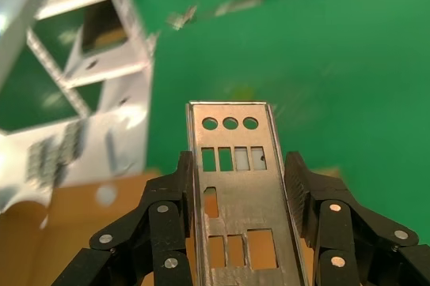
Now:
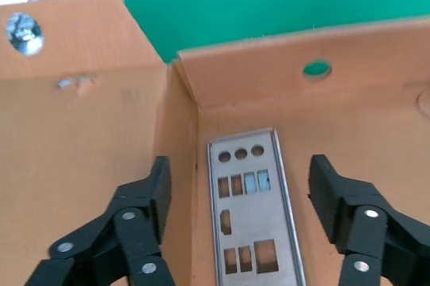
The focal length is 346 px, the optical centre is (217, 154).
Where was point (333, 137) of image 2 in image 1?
hidden
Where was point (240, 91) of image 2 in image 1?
hidden
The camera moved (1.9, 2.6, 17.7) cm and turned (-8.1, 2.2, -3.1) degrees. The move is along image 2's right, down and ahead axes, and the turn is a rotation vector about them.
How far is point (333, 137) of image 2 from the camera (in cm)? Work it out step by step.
In image 1: hidden, so can't triangulate
Depth by eye ≈ 22.7 cm
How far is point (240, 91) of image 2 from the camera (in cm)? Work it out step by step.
In image 1: hidden, so can't triangulate
Depth by eye ≈ 23.7 cm
